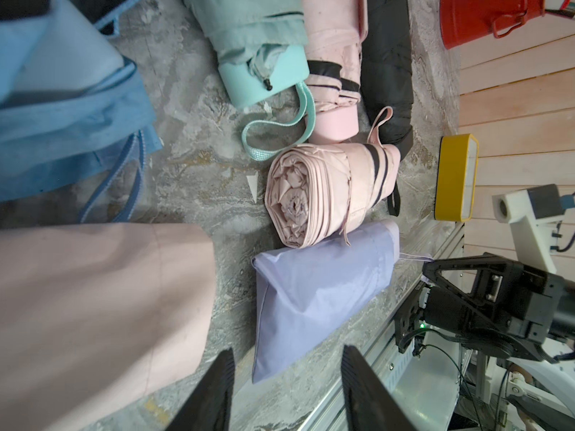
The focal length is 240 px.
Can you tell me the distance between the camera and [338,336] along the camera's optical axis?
257 mm

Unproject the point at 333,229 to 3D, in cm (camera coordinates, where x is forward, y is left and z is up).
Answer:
(16.9, -3.2, -1.0)

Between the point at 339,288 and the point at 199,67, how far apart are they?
6.35 inches

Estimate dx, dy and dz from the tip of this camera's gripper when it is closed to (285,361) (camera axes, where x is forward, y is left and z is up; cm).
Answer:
(6.7, 0.2, -4.0)

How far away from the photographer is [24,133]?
0.065m

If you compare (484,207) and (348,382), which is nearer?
(348,382)

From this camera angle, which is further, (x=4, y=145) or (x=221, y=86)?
(x=221, y=86)

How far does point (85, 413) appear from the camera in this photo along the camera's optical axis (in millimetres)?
82

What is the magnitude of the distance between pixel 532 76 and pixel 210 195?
0.670 meters

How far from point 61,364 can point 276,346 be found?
0.346 feet

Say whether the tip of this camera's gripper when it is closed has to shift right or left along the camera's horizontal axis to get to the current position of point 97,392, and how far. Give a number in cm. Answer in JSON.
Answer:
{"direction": "left", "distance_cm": 6.8}

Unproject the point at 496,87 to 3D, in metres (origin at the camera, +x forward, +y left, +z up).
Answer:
(0.517, -0.446, 0.255)

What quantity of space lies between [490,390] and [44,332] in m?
1.418

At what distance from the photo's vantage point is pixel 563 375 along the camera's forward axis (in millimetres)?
318

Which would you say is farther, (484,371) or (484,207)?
(484,371)

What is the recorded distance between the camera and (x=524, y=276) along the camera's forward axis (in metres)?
0.254

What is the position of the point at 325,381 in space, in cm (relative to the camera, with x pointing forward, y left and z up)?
(24.7, -3.9, -16.1)

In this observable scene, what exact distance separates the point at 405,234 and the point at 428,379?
0.351m

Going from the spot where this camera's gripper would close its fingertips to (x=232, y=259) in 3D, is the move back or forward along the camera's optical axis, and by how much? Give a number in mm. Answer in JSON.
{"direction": "forward", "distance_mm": 67}

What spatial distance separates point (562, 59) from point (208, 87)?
660mm

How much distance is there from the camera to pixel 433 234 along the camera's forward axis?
0.453 m

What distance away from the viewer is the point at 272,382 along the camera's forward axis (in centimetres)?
19.6

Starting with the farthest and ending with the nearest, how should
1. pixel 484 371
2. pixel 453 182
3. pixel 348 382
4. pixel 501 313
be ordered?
pixel 484 371 > pixel 453 182 > pixel 501 313 > pixel 348 382

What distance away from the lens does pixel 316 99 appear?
0.171 metres

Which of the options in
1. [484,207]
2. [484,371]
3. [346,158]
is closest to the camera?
[346,158]

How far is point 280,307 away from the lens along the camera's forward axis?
0.149 m

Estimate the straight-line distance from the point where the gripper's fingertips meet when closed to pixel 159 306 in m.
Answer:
0.058
